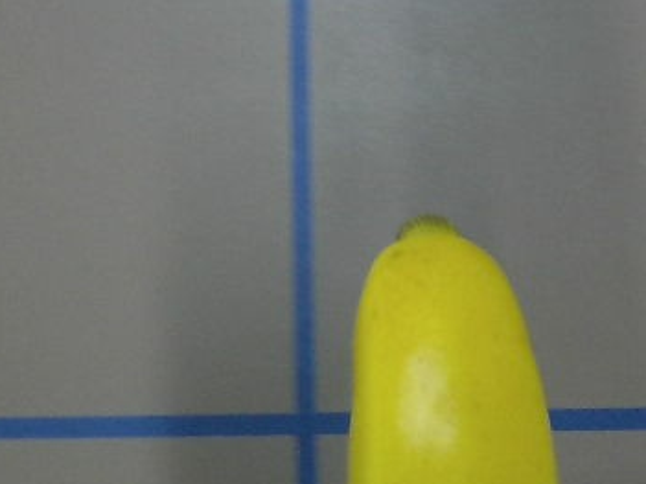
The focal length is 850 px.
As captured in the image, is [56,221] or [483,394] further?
[56,221]

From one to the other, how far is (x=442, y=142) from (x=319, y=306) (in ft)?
0.347

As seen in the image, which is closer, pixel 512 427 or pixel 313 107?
pixel 512 427

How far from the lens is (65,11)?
488 mm

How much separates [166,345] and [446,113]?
187mm

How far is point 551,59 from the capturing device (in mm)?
437

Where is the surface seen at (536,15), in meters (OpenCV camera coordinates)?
(0.114, -0.122, 0.442)

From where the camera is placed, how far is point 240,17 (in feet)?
1.541

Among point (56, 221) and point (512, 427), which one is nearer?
point (512, 427)

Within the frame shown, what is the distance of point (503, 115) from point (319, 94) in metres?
0.099

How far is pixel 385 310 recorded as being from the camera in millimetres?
166

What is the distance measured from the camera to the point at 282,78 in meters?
0.459

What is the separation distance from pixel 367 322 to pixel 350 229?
0.884 feet

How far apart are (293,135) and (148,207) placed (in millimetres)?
86

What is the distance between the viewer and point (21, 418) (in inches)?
17.62

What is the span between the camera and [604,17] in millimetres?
436

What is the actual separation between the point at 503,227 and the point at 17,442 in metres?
0.267

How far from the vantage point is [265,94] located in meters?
0.459

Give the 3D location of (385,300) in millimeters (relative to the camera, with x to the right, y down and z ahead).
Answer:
(12, 12, 168)

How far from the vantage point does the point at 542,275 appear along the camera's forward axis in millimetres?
417

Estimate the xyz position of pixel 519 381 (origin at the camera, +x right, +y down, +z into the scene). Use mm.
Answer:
(35, 25, 152)

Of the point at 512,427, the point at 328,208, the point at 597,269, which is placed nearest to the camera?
the point at 512,427

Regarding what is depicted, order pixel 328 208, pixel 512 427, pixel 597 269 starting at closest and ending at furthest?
pixel 512 427, pixel 597 269, pixel 328 208
